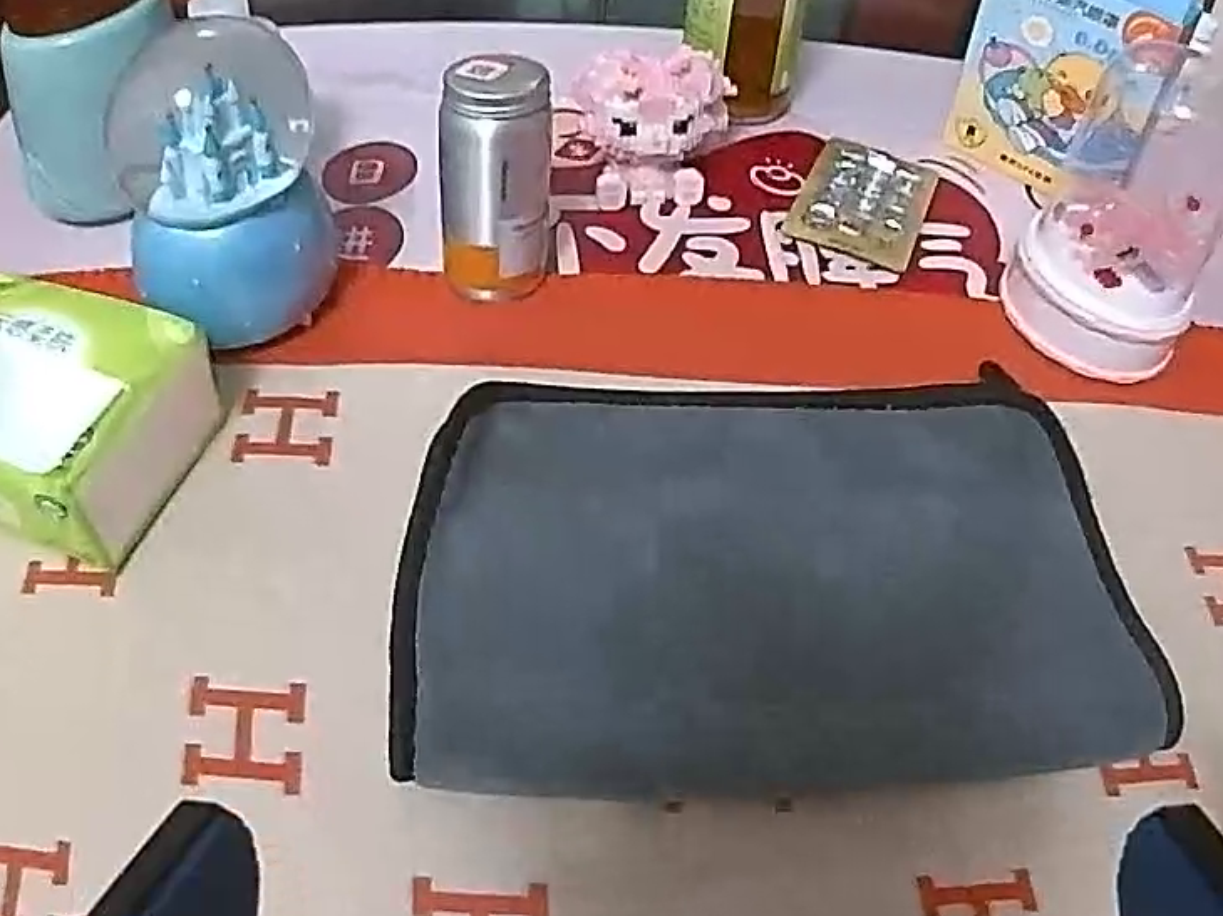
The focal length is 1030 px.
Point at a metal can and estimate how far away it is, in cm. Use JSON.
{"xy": [493, 94], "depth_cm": 41.7}
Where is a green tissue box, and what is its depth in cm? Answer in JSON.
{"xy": [56, 411], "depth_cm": 34.5}
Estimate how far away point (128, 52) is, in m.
0.442
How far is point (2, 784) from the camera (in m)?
0.318
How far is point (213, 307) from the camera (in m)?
0.426
